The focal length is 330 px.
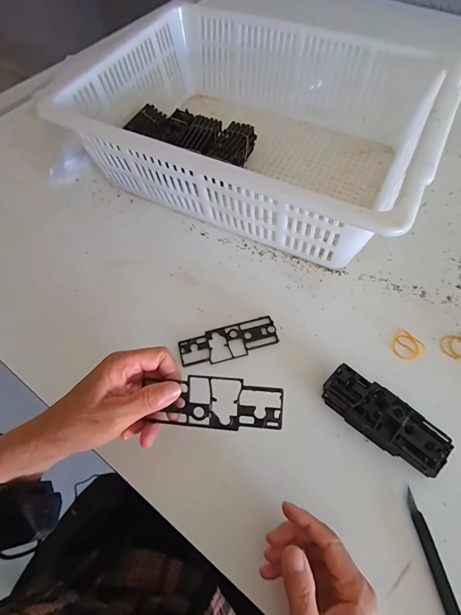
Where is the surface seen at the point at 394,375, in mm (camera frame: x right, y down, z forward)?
(191, 79, 382)

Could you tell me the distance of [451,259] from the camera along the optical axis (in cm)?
46.2

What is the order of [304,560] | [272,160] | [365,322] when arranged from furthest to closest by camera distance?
[272,160] > [365,322] > [304,560]

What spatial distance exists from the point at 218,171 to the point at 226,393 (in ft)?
0.824

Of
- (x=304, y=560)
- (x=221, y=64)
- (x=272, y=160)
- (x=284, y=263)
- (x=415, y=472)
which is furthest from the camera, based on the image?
(x=221, y=64)

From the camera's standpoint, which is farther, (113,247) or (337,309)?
(113,247)

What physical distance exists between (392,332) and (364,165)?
1.011ft

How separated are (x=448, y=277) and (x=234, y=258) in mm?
294

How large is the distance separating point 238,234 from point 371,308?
0.214 m

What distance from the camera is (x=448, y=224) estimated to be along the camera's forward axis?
0.496 meters

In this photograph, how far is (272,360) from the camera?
1.299 ft

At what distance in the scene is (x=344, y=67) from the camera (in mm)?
538

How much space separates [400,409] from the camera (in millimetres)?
329

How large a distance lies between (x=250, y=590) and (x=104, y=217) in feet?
1.674

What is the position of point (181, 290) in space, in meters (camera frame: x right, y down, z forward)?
(-0.067, -0.023, 0.453)

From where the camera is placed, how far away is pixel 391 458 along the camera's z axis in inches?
13.22

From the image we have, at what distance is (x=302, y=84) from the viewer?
58.7 centimetres

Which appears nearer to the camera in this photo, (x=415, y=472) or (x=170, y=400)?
(x=170, y=400)

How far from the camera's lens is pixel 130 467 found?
35.2 centimetres

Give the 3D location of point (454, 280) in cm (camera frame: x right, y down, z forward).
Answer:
(30.2, -3.6, 44.4)

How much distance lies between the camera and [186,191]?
0.459 meters

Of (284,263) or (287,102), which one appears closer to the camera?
(284,263)

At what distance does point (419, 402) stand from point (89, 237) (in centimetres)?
48.8
